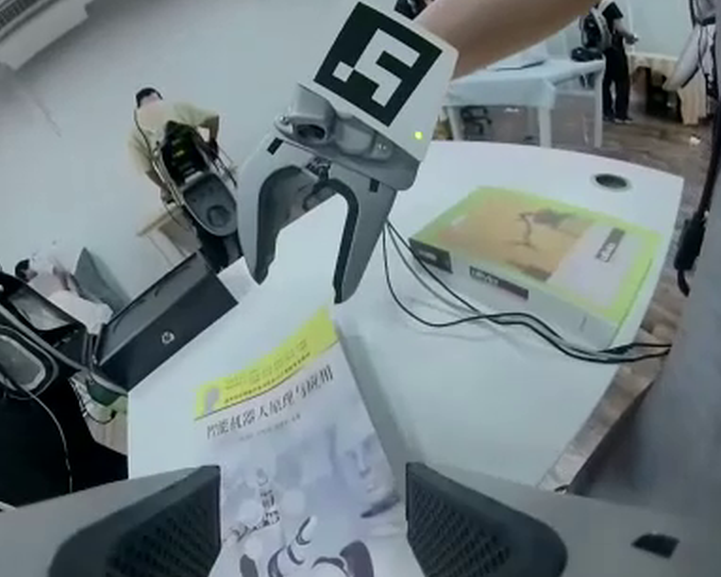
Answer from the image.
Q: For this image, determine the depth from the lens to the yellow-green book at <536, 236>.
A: Close to 0.289m.
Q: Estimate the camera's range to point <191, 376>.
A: About 0.333m.
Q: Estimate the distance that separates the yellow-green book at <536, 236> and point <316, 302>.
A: That's roughly 0.270m.
